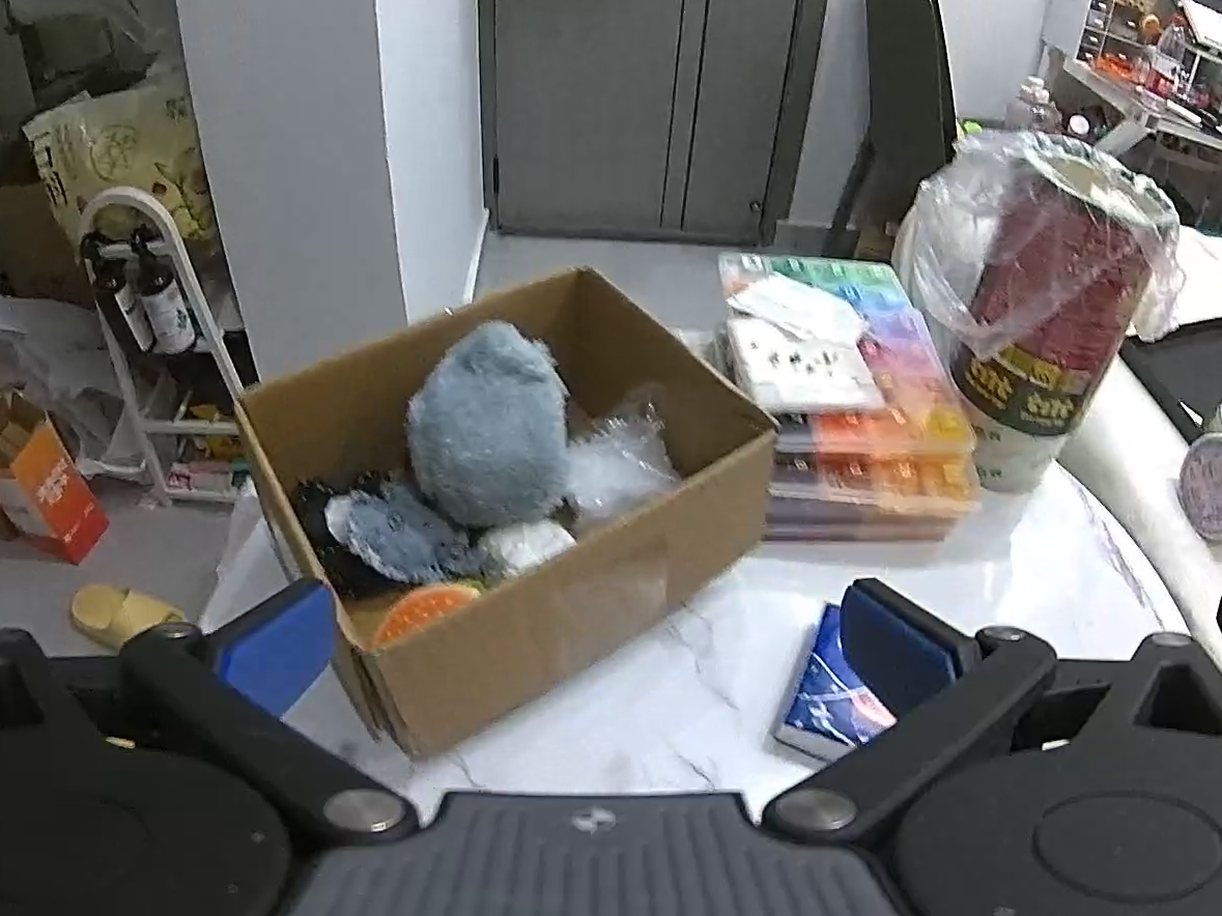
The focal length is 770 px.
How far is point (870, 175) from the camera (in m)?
1.78
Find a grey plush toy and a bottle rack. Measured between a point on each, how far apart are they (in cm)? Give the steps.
Grey plush toy: pixel (486, 418), depth ≈ 35.1 cm
Bottle rack: pixel (152, 418), depth ≈ 114.2 cm
Gap in the image plane ≈ 68.4 cm
Depth gap = 114.2 − 35.1 = 79.1 cm
Distance = √(gap in the image plane² + depth gap²) = √(68.4² + 79.1²) = 104.6 cm
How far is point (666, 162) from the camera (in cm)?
187.7
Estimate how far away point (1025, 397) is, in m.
0.40
